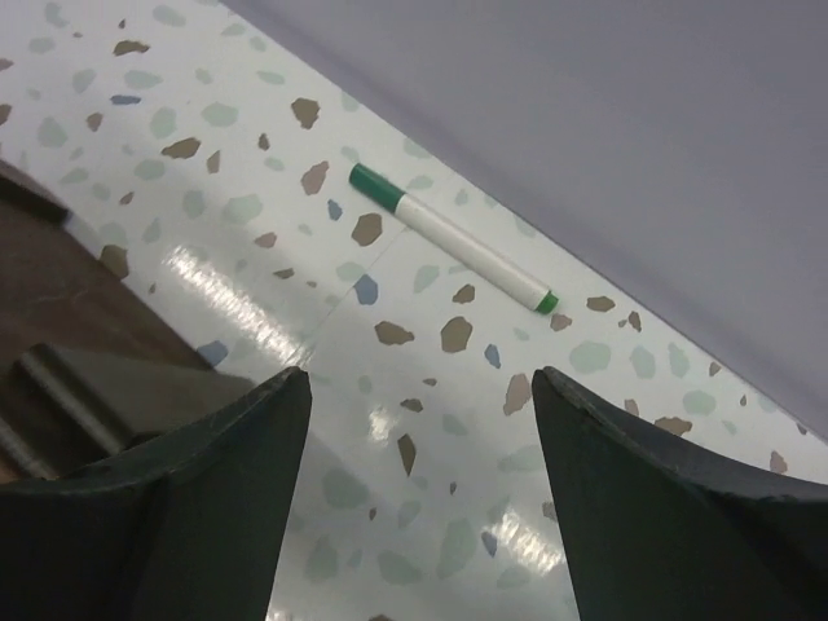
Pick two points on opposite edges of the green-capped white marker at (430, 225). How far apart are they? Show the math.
Real size ~ 12.3 cm
Opposite edges: (351, 172), (552, 307)
Apparent size = sqrt((552 - 351)**2 + (307 - 172)**2) = 242 px
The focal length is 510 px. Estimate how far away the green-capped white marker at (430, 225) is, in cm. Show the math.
Depth = focal length * real size / apparent size = 510 * 12.3 / 242 = 25.9 cm
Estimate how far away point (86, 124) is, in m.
0.273
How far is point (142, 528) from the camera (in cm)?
6.3
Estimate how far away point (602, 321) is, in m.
0.252
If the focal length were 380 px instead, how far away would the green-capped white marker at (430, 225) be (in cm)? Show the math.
Depth = focal length * real size / apparent size = 380 * 12.3 / 242 = 19.3 cm
